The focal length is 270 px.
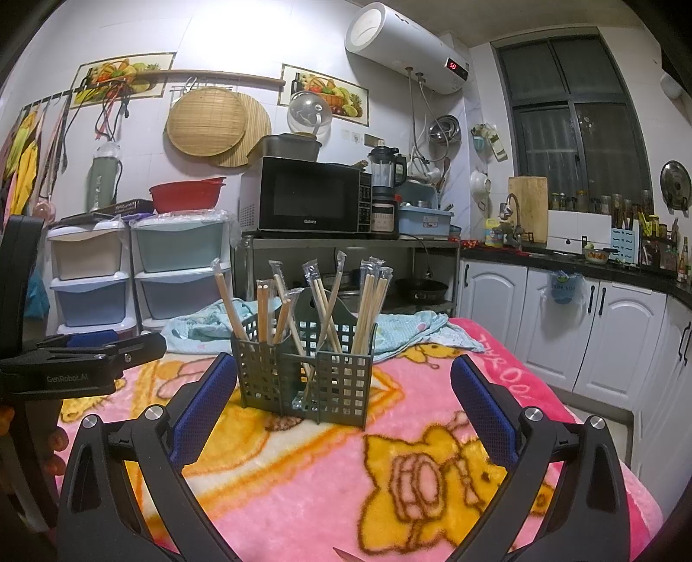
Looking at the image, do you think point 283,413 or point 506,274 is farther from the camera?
point 506,274

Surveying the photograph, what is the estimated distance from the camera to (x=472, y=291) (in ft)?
4.575

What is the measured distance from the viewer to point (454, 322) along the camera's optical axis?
699mm

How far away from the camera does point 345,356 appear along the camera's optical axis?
282 millimetres

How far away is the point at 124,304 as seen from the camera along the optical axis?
66.8 cm

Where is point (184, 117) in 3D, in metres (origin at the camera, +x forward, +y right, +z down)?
(0.832, -0.692, -0.725)

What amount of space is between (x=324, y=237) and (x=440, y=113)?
1.540 m

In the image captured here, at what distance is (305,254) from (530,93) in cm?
220.5

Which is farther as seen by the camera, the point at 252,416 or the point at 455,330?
the point at 455,330

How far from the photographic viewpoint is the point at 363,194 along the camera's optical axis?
102.4cm

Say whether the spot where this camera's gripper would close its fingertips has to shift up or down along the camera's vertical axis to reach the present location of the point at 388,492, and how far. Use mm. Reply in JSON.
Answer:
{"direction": "down", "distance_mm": 163}

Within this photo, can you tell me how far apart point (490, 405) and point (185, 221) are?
32.75 inches

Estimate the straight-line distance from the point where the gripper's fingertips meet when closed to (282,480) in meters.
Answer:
0.187

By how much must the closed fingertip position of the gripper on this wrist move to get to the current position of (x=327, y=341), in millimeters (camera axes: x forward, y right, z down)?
(197, -21, 36)

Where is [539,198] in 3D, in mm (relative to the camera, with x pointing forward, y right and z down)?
(1373, 1335, -580)

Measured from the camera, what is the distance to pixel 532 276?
107.9cm

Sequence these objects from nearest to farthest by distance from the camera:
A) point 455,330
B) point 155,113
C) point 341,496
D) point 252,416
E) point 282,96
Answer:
point 341,496
point 252,416
point 455,330
point 155,113
point 282,96

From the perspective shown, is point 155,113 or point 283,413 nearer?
point 283,413

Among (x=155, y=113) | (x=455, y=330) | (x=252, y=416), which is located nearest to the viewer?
(x=252, y=416)

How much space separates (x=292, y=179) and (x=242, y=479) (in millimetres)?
855

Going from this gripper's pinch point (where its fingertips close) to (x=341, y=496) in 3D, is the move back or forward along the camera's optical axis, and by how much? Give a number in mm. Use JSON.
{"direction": "forward", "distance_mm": 62}

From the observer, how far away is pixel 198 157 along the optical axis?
0.919 meters

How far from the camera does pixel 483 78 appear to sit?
4.906ft

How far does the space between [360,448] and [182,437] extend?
0.822 ft

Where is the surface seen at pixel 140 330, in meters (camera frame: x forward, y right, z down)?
(0.706, -0.697, 0.160)

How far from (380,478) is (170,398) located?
0.313m

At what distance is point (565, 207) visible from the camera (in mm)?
1261
